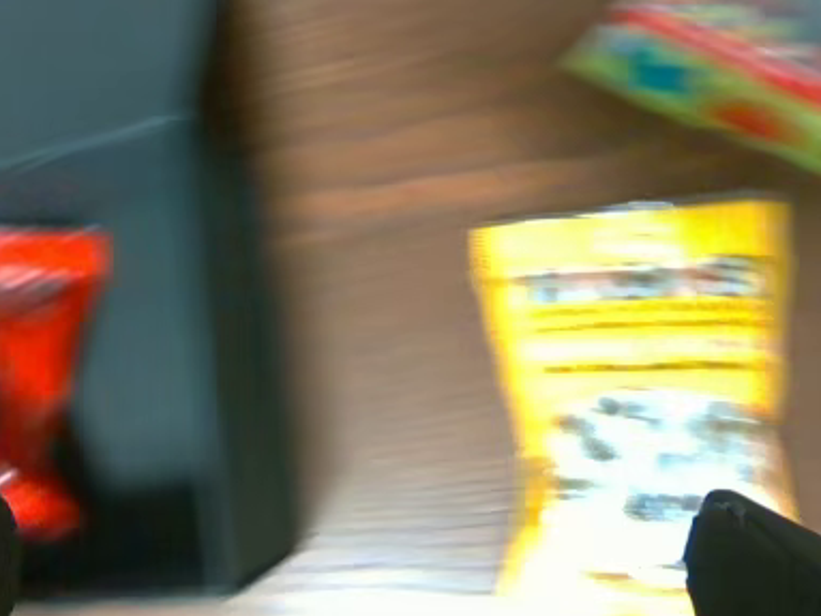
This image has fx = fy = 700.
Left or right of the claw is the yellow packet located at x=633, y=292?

Right

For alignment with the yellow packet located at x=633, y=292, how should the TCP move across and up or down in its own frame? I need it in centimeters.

Right: 11.1 cm, down: 4.2 cm

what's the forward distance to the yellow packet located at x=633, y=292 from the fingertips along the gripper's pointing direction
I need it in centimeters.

17.8 cm

